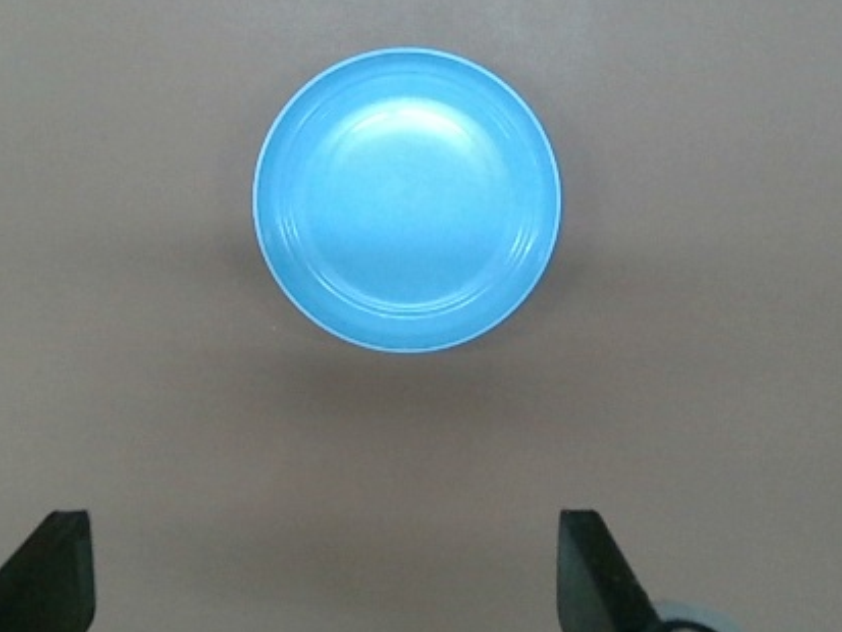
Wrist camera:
How far is the fingertip position from the blue plate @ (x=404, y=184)? Tell me briefly.
roughly 0.375 metres
